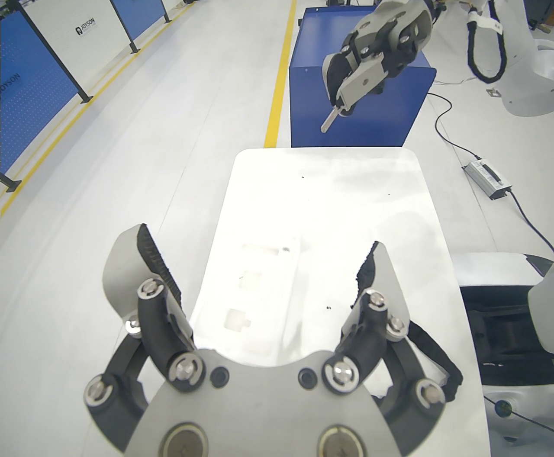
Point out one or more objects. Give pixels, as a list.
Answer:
- key (333, 118)
- blue cabinet (359, 104)

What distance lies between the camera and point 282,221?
584mm

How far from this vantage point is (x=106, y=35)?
264.8cm

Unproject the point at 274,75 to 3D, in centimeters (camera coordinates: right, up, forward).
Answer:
(9.6, 169.7, 218.2)

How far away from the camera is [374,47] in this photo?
18.0cm

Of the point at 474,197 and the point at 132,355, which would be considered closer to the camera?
the point at 132,355

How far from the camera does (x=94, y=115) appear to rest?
7.601 ft

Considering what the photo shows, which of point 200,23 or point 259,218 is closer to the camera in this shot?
point 259,218

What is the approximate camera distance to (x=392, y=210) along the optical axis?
1.828 ft

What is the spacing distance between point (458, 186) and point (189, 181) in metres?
1.84

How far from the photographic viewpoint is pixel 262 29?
290.2 centimetres

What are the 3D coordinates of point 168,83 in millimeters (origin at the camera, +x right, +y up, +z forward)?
(-1171, 1793, 2415)

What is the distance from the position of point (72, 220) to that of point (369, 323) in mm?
2100

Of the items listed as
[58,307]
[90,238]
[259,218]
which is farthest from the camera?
[90,238]

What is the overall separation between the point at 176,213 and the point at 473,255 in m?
1.57

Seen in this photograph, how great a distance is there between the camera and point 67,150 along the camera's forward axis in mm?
2022

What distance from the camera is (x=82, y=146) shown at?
79.27 inches

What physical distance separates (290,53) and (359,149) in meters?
2.57
